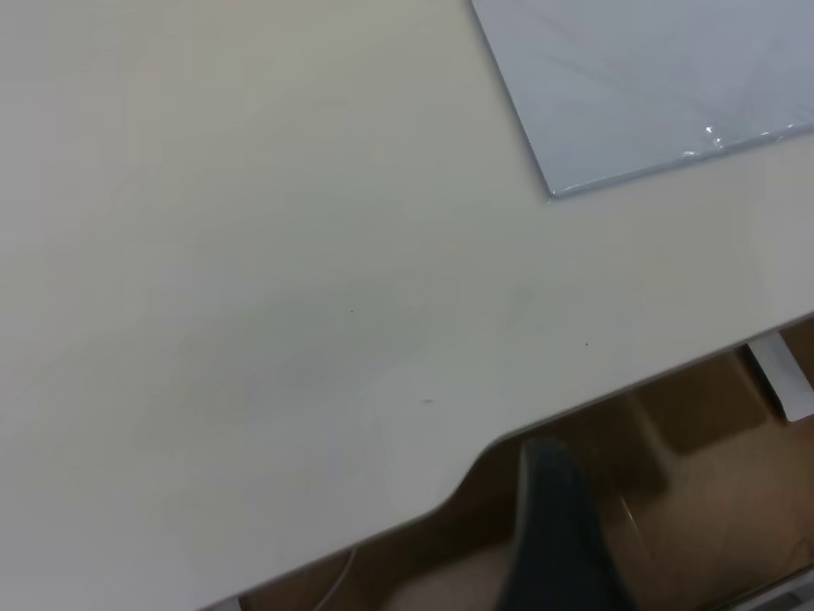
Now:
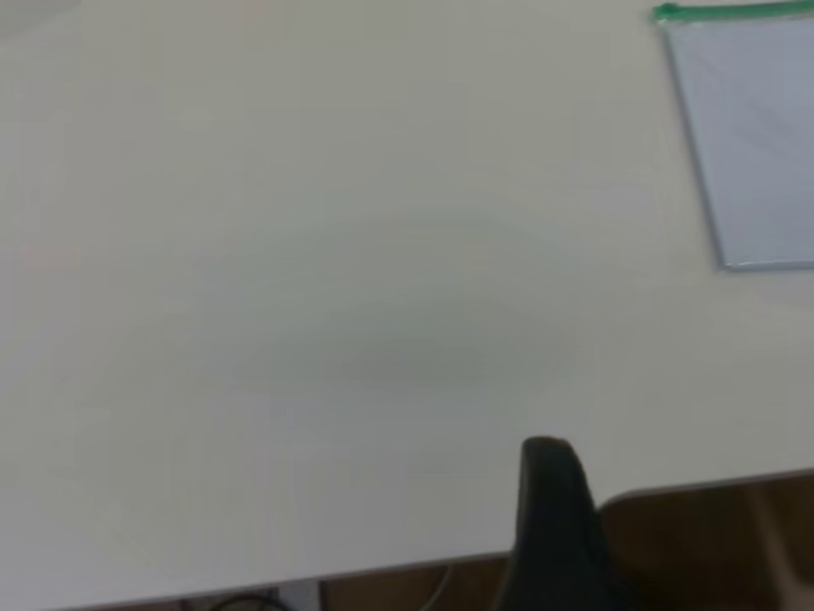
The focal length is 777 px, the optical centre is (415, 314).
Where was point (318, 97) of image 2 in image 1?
[98, 96]
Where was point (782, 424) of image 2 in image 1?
[628, 338]
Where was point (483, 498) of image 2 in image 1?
[365, 480]
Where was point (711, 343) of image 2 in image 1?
[550, 275]
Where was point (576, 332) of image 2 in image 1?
[422, 293]
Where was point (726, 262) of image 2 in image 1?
[552, 191]
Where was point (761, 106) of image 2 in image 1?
[551, 30]
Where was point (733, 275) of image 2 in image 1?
[557, 204]
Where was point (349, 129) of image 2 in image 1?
[140, 125]
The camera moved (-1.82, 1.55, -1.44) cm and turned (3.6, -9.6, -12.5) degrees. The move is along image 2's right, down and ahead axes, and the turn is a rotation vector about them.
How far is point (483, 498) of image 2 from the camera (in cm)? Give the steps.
Match in image 1: (365, 480)
Lens distortion: small
Without the rotation = (365, 480) rotated by (-3.6, 9.6, 12.5) degrees = (454, 531)
Shift in y = 531 - 498 = 33 px
Pixels from centre = 531 - 314 = 217 px
Depth = (focal length * move down - pixels from centre * move ahead) / shift = (777 * 1.55 - 217 * (-1.44)) / 33 = (1204.35 - (-312.48)) / 33 = 1516.83 / 33 = 46.0 cm
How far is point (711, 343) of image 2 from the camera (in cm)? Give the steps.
Match in image 1: (550, 275)
Lens distortion: small
Without the rotation = (550, 275) rotated by (-3.6, 9.6, 12.5) degrees = (689, 369)
Shift in y = 369 - 343 = 26 px
Pixels from centre = 369 - 314 = 55 px
Depth = (focal length * move down - pixels from centre * move ahead) / shift = (777 * 1.55 - 55 * (-1.44)) / 26 = (1204.35 - (-79.2)) / 26 = 1283.55 / 26 = 49.4 cm
